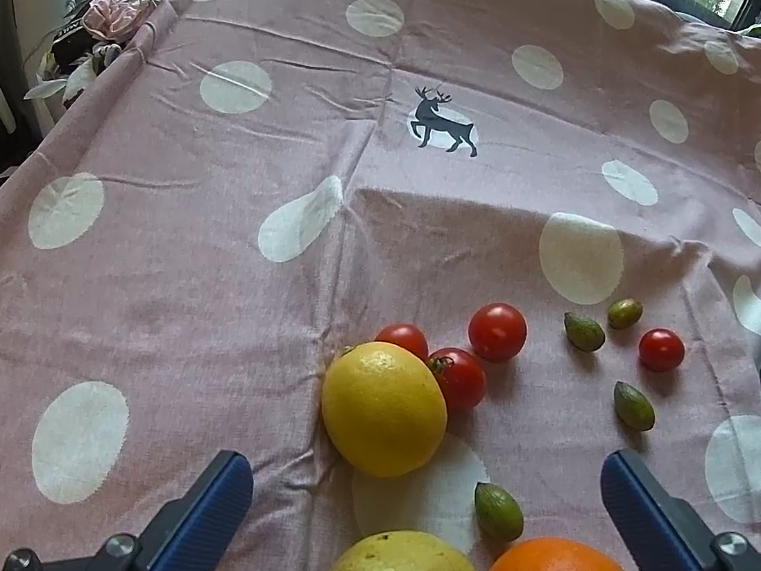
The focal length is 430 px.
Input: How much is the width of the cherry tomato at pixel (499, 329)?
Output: about 3.1 cm
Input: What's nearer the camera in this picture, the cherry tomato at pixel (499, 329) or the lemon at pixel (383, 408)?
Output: the lemon
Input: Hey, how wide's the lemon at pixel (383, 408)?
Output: about 4.6 cm
